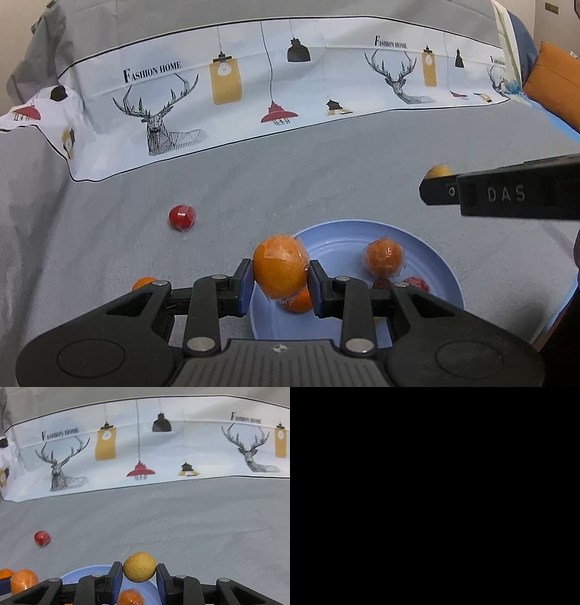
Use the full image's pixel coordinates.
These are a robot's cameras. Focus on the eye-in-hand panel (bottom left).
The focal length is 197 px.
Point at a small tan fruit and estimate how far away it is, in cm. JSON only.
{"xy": [139, 567], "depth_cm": 13.5}
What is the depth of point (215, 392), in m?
0.480
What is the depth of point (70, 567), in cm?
32.7
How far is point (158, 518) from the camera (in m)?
0.403
